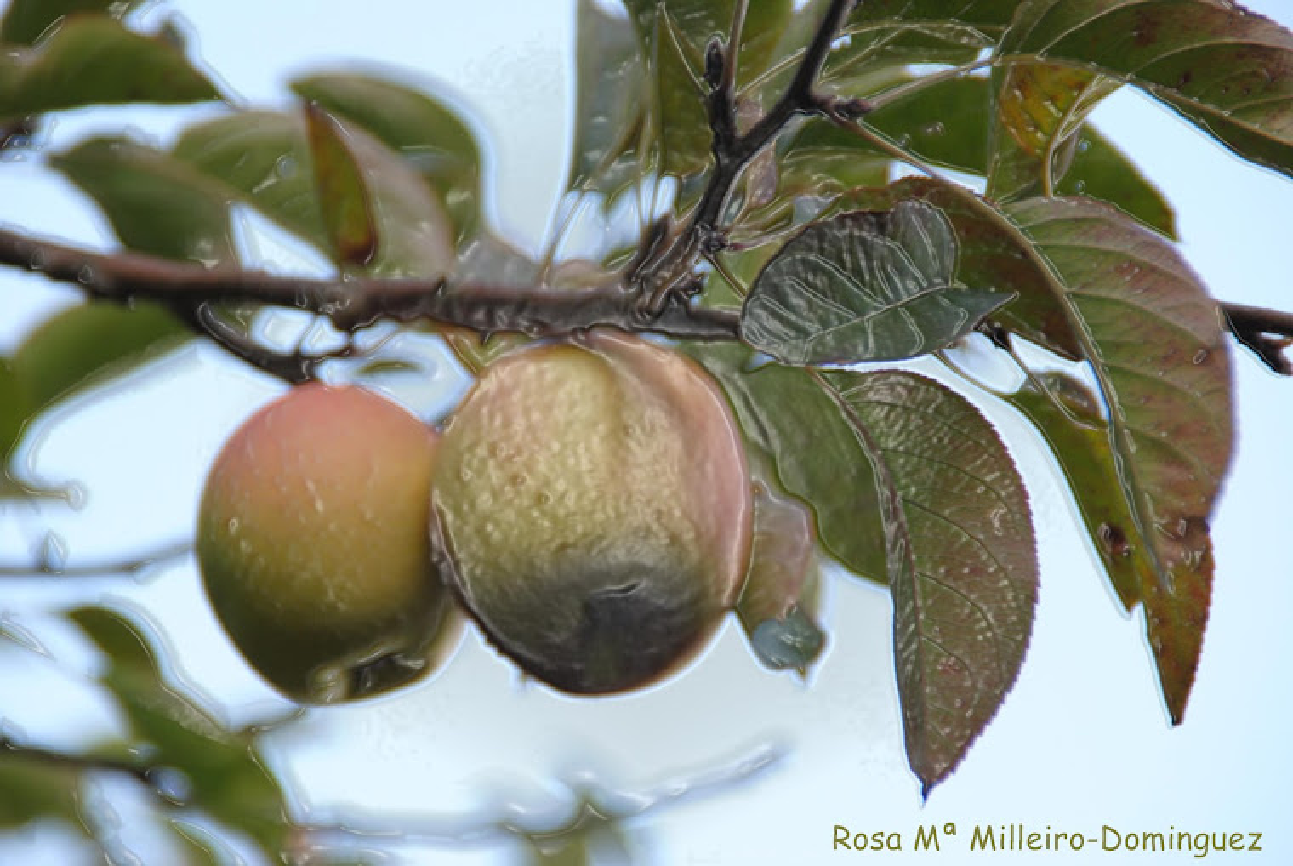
Width-wise, the green apple at (592,511) comes in at 6.3 centimeters.
The green apple at (592,511) is at a depth of 37.0 centimeters.
